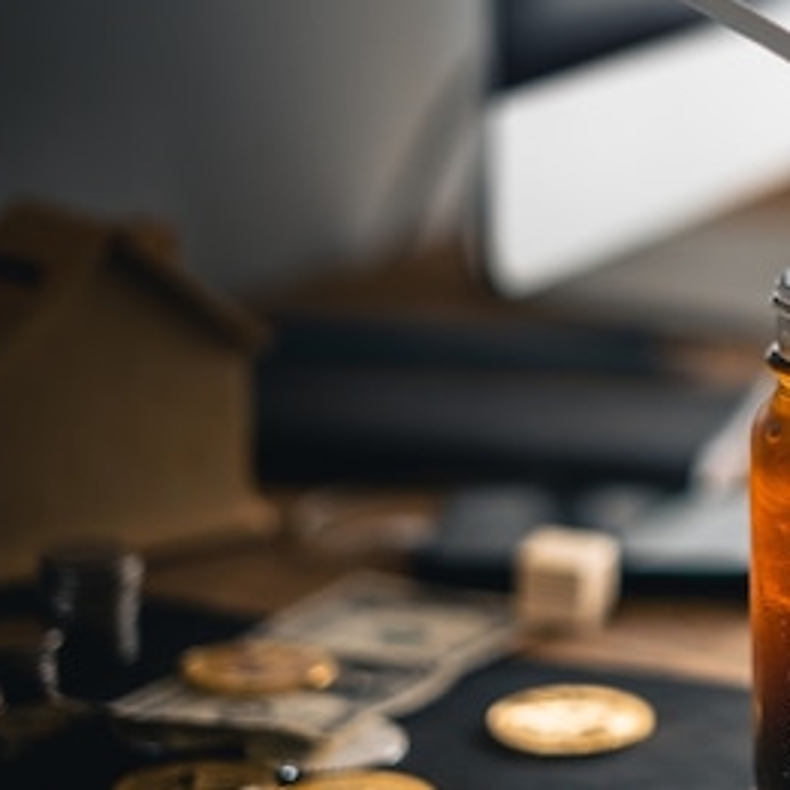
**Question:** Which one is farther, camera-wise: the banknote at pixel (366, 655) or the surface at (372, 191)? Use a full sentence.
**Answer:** When the banknote at pixel (366, 655) and the surface at (372, 191) are compared by camera distance, the farther is the surface at (372, 191).

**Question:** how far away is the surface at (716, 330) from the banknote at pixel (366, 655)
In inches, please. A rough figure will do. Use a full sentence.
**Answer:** The surface at (716, 330) lies at a distance from the banknote at pixel (366, 655) of about 13 inches.

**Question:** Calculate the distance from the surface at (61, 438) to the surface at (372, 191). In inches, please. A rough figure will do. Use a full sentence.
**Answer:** The estimated distance from the surface at (372, 191) to the surface at (61, 438) is 17 inches.

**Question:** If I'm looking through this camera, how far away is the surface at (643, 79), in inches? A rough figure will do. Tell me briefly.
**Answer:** The surface at (643, 79) is at a depth of 47 inches.

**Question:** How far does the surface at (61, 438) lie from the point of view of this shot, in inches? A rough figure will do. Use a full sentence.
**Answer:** Seen from the camera, the surface at (61, 438) lies at a depth of 40 inches.

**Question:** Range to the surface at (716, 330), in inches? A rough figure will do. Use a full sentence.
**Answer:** From where the picture was taken, the surface at (716, 330) is about 50 inches away.

